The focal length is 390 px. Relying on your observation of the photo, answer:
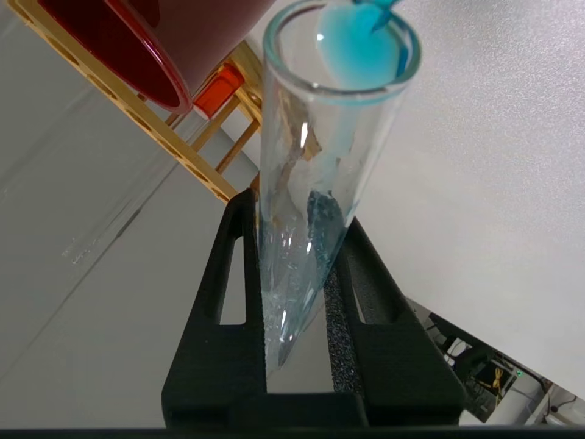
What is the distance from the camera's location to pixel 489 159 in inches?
8.19

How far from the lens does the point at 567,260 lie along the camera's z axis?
0.243m

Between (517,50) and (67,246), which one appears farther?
(67,246)

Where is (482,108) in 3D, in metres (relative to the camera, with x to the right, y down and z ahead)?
(0.082, -0.049, 0.179)

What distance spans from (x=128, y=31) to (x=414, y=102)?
14.1 centimetres

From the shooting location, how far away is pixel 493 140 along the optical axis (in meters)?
0.194

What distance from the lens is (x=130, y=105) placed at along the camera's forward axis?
23.2 centimetres

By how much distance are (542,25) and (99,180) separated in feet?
1.480

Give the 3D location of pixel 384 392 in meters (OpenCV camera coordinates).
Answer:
(0.016, 0.030, 0.069)

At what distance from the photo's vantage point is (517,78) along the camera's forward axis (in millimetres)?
155

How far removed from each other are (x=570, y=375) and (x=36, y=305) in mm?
607

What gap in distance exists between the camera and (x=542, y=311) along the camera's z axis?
0.335 metres

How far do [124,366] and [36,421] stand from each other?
131 millimetres

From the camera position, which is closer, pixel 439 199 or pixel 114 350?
pixel 439 199

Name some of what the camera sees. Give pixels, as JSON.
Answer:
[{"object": "clear test tube", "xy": [319, 158]}]

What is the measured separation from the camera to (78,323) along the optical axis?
0.497 m

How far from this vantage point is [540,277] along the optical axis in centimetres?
28.6

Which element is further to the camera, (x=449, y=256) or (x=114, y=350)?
(x=114, y=350)
